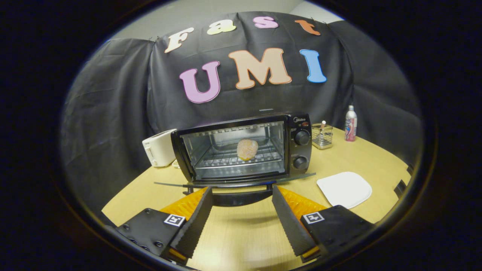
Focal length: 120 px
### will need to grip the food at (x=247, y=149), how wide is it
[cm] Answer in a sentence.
I'd put it at 5.5 cm.

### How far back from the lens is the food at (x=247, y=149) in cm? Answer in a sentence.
The depth is 32.1 cm.

